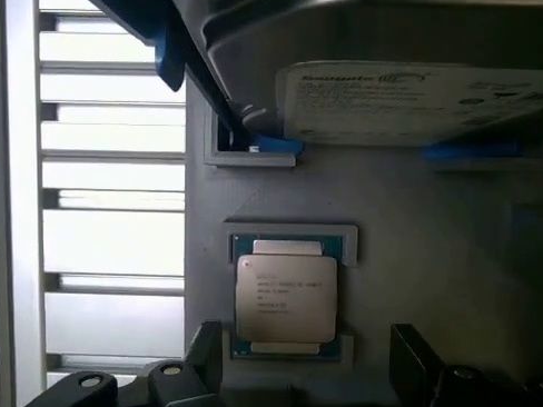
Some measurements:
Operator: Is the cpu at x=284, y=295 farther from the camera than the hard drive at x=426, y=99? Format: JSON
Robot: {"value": true}
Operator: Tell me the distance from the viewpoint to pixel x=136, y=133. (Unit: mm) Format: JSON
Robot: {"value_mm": 202}
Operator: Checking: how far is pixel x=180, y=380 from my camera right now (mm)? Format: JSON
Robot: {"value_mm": 97}
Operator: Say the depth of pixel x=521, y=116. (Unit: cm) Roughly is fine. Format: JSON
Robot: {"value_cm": 11}
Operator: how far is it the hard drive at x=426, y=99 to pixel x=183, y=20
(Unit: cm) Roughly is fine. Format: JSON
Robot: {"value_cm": 6}
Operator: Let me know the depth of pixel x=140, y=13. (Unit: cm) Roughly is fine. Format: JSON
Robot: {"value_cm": 6}
